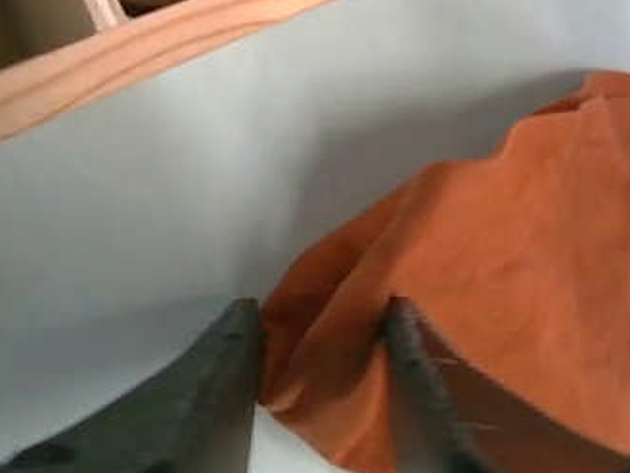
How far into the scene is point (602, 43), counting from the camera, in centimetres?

20.5 centimetres, roughly.

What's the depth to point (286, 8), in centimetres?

9.7 centimetres or so.

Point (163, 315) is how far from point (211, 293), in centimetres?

Roughly 1.1 centimetres.

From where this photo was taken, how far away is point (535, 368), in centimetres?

Looks like 18.8 centimetres.

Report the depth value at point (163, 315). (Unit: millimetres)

That's 147 millimetres.

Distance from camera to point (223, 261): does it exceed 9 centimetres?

Yes.

